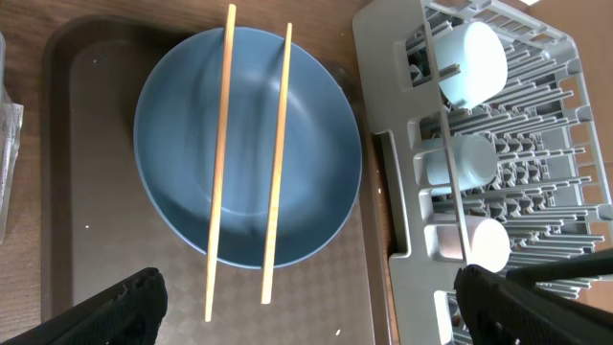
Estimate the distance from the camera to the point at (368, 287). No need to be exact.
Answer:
About 14 in
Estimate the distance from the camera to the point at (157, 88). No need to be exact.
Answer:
About 9 in
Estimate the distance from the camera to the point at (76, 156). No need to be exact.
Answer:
About 9 in
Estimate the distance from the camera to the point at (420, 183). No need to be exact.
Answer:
About 14 in
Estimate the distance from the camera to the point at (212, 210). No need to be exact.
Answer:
About 9 in
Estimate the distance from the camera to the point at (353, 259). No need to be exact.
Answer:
About 14 in
